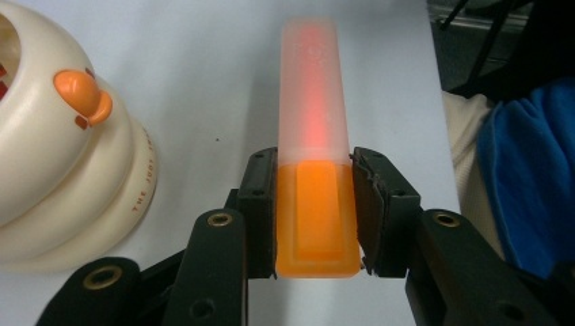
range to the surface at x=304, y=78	10.1 cm
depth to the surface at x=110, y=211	14.5 cm
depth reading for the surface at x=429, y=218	6.9 cm
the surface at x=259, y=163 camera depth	9.0 cm
